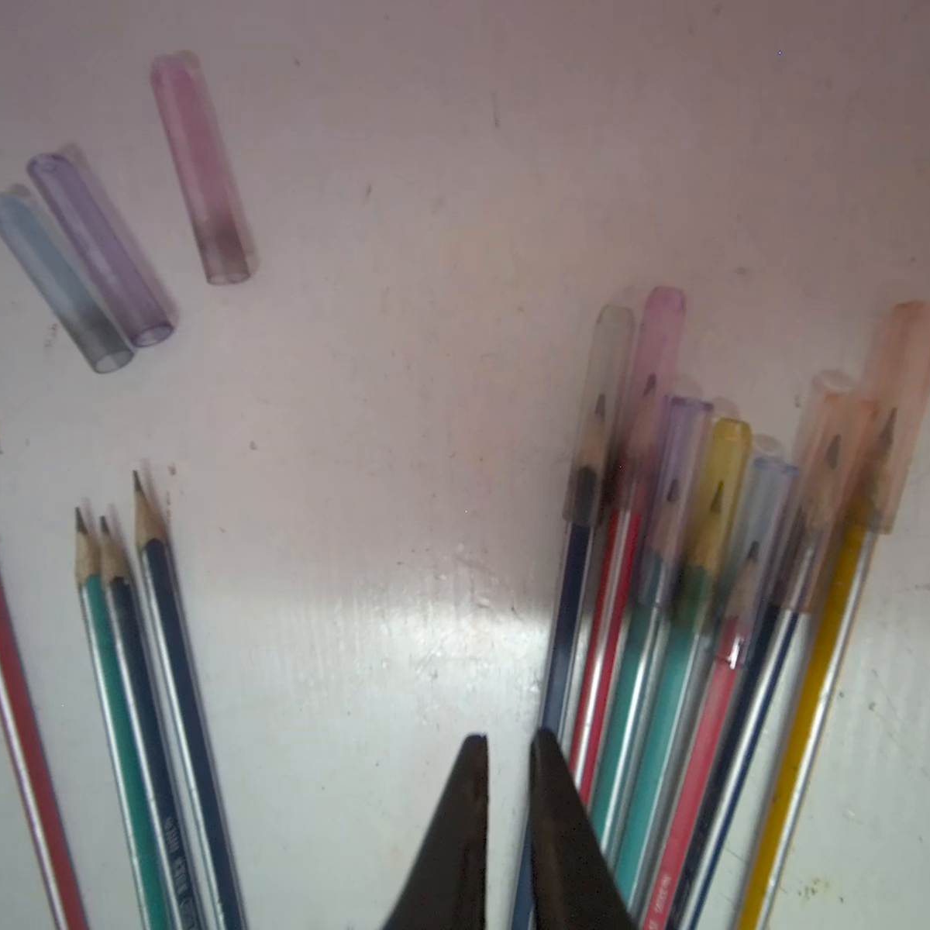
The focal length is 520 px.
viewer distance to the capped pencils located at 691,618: 133 mm
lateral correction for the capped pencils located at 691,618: 44 mm to the right
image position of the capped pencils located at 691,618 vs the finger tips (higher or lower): higher
